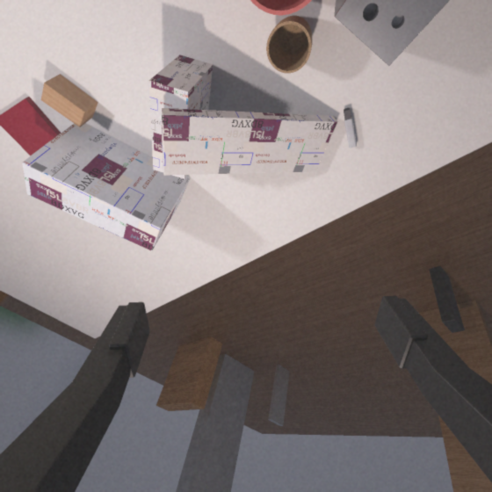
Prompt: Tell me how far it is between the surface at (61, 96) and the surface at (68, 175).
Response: 0.110 meters

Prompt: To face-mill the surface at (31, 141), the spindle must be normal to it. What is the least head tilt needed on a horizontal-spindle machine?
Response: 90°

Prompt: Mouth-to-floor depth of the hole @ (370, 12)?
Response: 0.024 meters

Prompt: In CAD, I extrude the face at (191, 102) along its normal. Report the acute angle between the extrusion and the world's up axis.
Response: 88°

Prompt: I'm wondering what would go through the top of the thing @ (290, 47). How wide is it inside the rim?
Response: 0.041 meters

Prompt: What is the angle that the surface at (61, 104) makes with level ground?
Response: 0°

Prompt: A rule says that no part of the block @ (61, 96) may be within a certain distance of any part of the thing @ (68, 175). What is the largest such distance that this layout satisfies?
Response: 0.018 meters

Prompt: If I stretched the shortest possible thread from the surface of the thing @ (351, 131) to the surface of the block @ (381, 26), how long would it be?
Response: 0.070 meters

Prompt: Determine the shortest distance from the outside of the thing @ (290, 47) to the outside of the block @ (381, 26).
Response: 0.028 meters

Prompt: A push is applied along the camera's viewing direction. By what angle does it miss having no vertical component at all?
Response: 42°

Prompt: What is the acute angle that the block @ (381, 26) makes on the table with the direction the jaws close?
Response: 60°

